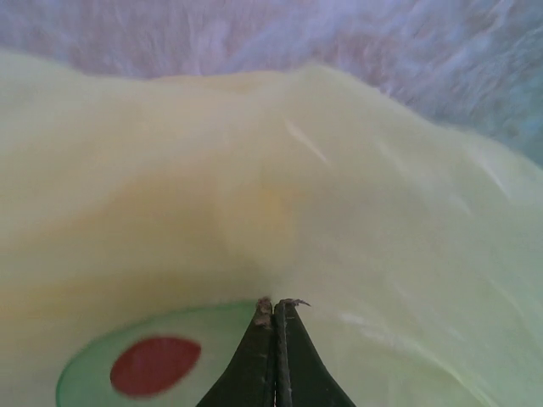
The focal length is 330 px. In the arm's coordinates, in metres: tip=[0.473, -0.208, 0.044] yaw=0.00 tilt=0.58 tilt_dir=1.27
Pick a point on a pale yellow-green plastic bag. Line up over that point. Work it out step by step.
Pale yellow-green plastic bag: pixel (157, 197)
Spot straight below the gripper: (257, 295)
Gap right in the image ≈ -0.038 m
Gap up in the image ≈ 0.038 m
Image right, in the arm's axes = (cos(yaw), sin(yaw)) = (cos(0.00), sin(0.00)) = (1.000, 0.000)
Image up, in the arm's axes = (-sin(yaw), cos(yaw)) = (0.000, 1.000)
Move = gap right × image right + gap up × image up = -0.038 × (1.000, 0.000) + 0.038 × (0.000, 1.000) = (-0.038, 0.038) m
Goal = tip + move = (0.473, -0.208) + (-0.038, 0.038) = (0.435, -0.170) m
Distance to move = √((-0.038)² + 0.038²) = 0.054 m
Lined up before the move (within 0.02 m)? 0.054 ≥ 0.02, so no
